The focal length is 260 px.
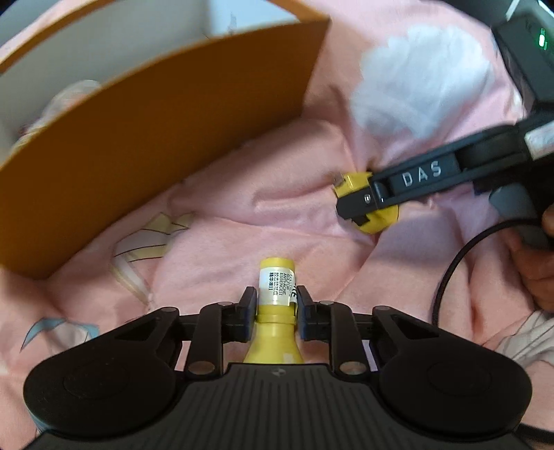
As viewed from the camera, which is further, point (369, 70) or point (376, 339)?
point (369, 70)

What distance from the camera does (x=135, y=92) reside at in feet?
0.346

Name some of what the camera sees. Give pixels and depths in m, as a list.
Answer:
- yellow bottle [275, 312]: 0.125 m
- white label [277, 286]: 0.132 m

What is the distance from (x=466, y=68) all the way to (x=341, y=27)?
0.124m

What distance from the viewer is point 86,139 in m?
0.104

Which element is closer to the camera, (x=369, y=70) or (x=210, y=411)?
(x=210, y=411)

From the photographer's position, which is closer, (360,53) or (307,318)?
(307,318)

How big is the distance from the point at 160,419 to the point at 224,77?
0.558 feet

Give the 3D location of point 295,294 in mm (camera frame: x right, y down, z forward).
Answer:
(9, 33, 135)

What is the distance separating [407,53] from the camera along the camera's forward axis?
0.166 metres

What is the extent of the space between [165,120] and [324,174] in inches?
5.12

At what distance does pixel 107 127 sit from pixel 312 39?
0.151 metres

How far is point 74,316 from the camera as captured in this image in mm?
147

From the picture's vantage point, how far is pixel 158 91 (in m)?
0.115

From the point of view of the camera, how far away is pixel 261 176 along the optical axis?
0.200 meters

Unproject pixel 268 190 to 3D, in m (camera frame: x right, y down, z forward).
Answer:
(-0.007, -0.032, 0.197)

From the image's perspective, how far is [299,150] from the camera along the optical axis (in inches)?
8.33

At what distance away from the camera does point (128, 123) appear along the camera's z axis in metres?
0.119
